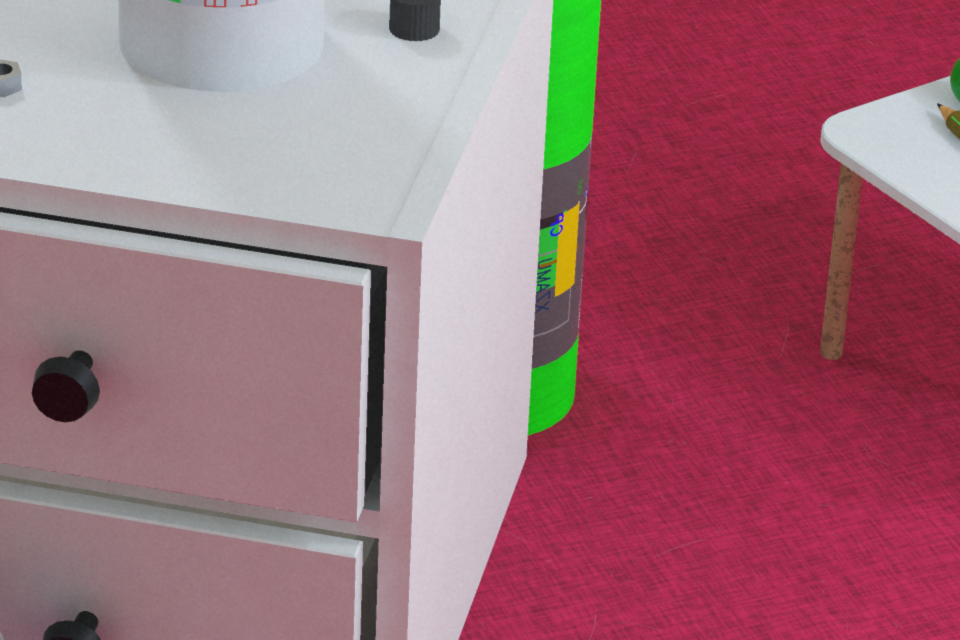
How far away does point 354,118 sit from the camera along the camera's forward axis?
4.909 ft

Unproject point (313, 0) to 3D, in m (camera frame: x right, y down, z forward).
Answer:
(-0.070, -0.135, 1.515)

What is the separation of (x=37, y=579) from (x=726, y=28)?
0.774 meters

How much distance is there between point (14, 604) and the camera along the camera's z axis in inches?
60.90

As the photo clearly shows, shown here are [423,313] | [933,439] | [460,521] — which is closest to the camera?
[423,313]

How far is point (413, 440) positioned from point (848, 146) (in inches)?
16.21

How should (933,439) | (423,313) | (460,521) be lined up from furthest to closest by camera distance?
1. (933,439)
2. (460,521)
3. (423,313)

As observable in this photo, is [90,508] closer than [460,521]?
Yes

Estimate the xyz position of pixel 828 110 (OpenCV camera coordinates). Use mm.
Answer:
(203, -122, 2092)

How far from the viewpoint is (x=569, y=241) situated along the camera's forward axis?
1.754 m

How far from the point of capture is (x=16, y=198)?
1448 millimetres

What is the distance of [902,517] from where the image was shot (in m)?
1.756

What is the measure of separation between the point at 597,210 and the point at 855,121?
0.706 ft

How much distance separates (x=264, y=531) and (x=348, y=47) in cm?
21.3

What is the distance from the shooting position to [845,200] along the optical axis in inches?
71.60

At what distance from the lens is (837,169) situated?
203.5 centimetres

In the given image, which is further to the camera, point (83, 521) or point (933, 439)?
point (933, 439)

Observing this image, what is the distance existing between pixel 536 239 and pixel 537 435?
5.29 inches

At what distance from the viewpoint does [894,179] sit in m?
1.769

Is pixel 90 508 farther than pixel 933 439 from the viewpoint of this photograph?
No

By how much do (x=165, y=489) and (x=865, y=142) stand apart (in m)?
0.471

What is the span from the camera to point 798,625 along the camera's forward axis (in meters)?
1.681

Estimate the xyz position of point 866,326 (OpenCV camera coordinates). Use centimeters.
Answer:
(20.4, 0.3, 189.9)
